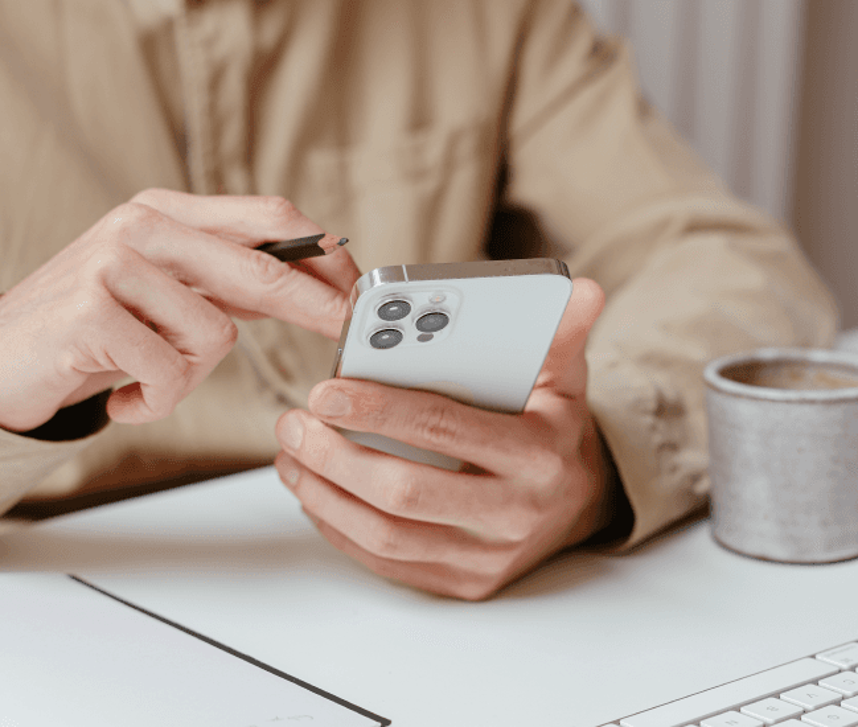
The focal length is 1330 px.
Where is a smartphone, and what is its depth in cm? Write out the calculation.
Pixel: (454, 335)
Edges: (335, 369), (567, 300)
Size in pixels = √((567 − 335)² + (369 − 300)²) = 242 px
Actual size ≈ 7.4 cm
Distance = focal length × actual size ÷ size in pixels = 1330 × 7.4 ÷ 242 = 40.7 cm
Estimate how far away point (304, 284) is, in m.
0.442
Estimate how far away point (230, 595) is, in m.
0.446
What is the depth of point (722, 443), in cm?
47.2
